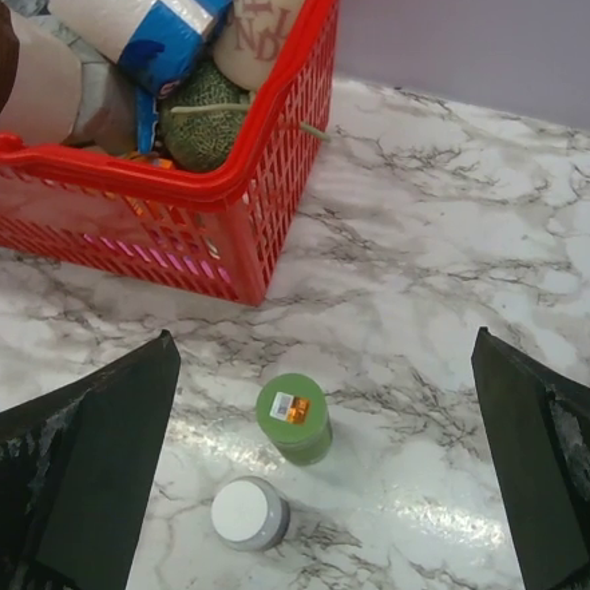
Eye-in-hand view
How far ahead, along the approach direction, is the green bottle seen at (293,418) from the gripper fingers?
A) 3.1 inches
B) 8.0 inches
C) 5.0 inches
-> A
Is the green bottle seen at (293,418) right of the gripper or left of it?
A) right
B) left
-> B
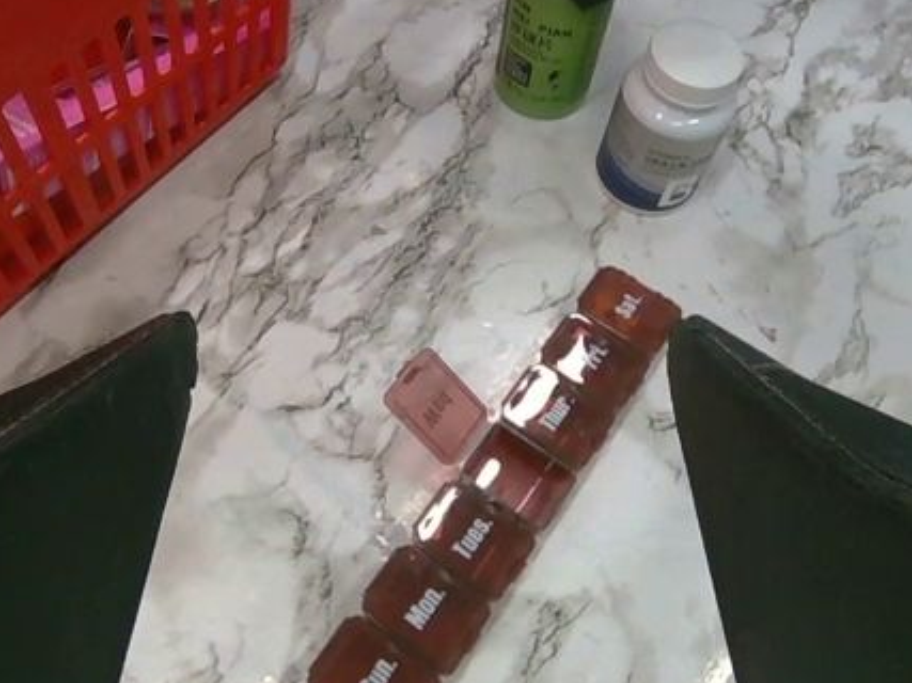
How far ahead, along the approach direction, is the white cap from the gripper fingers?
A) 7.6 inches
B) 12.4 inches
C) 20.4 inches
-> A
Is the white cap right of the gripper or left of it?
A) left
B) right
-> B
